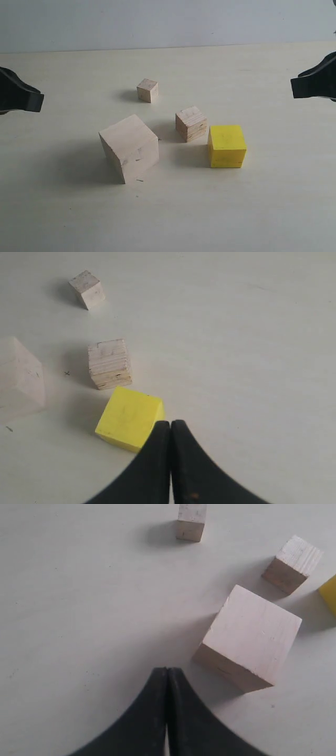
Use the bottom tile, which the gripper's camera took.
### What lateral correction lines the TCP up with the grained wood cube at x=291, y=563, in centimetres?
Right by 15.8 centimetres.

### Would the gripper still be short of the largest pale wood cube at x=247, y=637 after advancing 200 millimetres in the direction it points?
No.

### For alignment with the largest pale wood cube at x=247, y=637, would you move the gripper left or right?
Right.

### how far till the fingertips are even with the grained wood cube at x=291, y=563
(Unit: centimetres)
23.7 centimetres.

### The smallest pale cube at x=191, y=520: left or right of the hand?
Right.

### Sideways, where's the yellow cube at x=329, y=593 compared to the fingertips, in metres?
Right by 0.221 metres.

